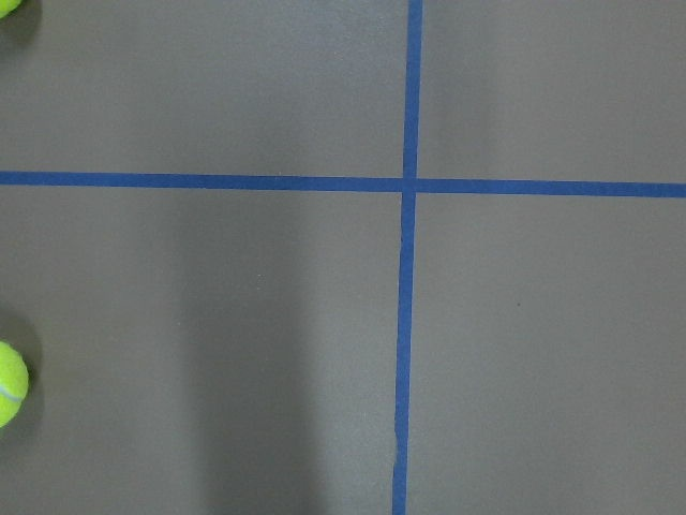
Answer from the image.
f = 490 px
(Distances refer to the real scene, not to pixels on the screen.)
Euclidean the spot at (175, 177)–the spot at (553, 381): 312 mm
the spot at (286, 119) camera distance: 356 mm
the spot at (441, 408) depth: 362 mm
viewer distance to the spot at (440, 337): 360 mm
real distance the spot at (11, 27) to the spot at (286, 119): 213 mm
